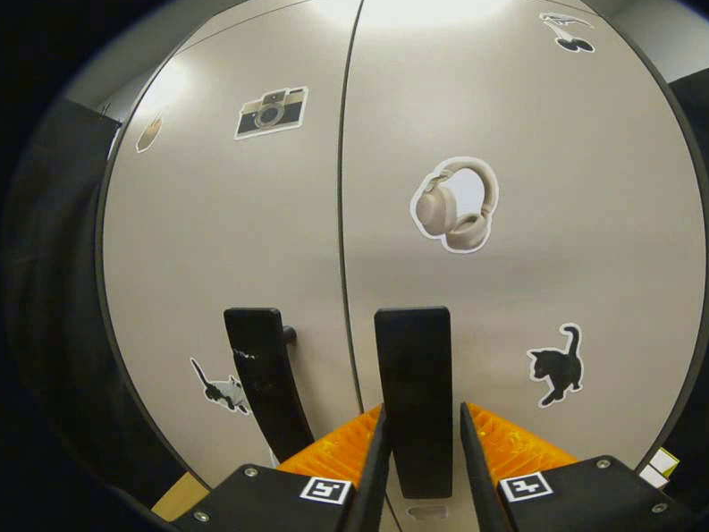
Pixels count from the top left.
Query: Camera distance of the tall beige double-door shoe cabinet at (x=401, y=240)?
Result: 15.3 cm.
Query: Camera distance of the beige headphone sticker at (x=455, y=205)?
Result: 14.5 cm.
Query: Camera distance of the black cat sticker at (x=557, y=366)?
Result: 13.6 cm.
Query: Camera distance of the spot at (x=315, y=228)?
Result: 16.3 cm.
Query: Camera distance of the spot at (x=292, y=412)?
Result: 12.7 cm.
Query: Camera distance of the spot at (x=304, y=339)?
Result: 16.9 cm.
